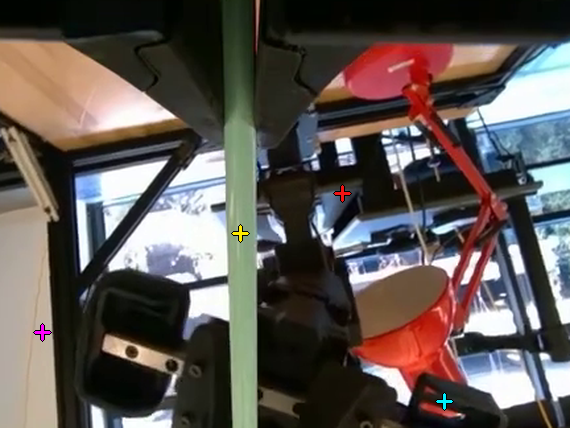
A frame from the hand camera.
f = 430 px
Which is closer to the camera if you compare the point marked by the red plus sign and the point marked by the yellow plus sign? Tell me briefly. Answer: That would be the point marked by the yellow plus sign.
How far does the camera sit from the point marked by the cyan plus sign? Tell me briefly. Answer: Around 7.6 inches.
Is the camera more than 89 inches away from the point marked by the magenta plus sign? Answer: Yes
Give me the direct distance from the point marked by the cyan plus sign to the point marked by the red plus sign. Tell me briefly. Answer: Roughly 32.8 inches.
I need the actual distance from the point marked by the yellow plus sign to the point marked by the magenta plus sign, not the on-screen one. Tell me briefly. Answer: Looks like 132.3 inches.
